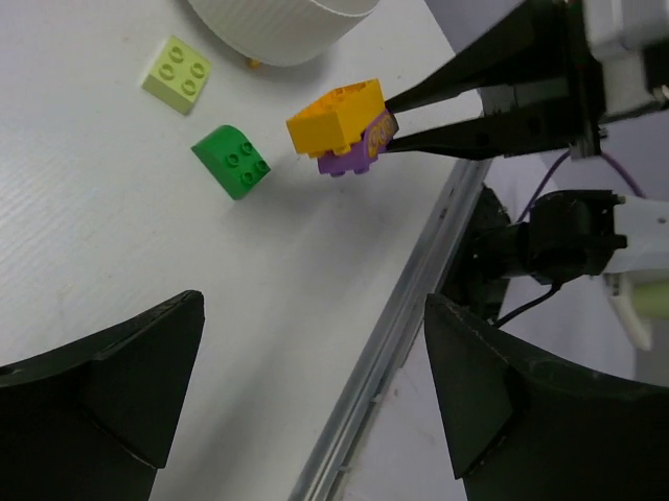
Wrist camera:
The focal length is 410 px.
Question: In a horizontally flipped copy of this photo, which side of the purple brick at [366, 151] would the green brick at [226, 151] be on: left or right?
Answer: right

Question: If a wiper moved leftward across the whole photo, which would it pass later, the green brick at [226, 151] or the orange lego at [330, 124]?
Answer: the green brick

